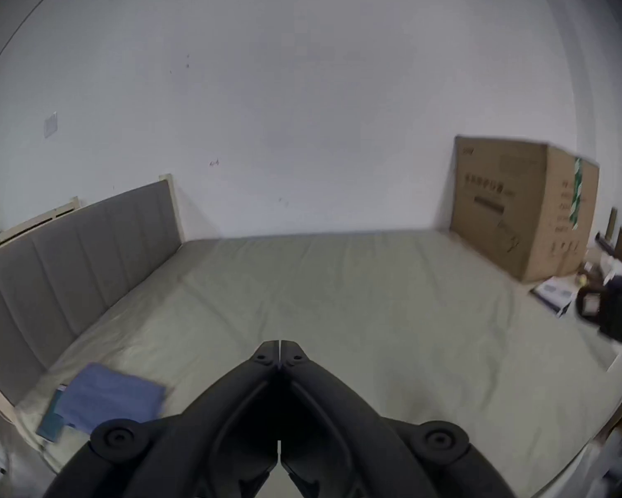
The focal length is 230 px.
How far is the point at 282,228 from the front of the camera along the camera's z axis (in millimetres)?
1185

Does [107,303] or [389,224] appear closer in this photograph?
[107,303]

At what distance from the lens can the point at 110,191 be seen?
1056 millimetres

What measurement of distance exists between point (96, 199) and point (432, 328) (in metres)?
1.85

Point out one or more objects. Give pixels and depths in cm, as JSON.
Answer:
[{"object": "folded blue garment", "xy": [108, 397], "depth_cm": 28.5}]

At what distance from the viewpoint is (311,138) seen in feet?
3.33

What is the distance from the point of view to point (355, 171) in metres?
1.08

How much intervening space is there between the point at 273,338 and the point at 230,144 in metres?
0.91

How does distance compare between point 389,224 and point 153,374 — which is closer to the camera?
point 153,374

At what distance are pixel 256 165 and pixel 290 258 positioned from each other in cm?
49.7

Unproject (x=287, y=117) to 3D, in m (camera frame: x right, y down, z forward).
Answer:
(-0.097, -0.606, 0.971)

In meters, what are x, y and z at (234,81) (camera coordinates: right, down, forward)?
(-0.337, -0.796, 0.883)

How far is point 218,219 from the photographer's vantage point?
116.1 cm

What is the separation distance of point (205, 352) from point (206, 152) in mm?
949

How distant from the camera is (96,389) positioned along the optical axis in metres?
0.29

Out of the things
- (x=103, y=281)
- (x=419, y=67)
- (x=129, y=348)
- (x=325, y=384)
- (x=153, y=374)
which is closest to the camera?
(x=325, y=384)

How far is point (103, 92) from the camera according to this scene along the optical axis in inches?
31.22

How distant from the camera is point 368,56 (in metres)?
0.85
